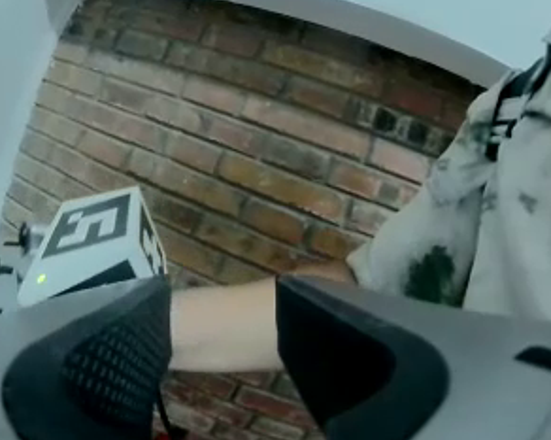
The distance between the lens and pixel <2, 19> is 314 millimetres.
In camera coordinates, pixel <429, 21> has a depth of 334 millimetres.
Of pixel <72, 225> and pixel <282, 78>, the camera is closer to pixel <72, 225>.
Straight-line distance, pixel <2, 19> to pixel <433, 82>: 890 millimetres.
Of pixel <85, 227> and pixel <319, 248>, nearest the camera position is pixel <85, 227>.
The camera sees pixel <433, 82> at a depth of 473 millimetres.
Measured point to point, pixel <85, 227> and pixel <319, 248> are 423 millimetres apart.
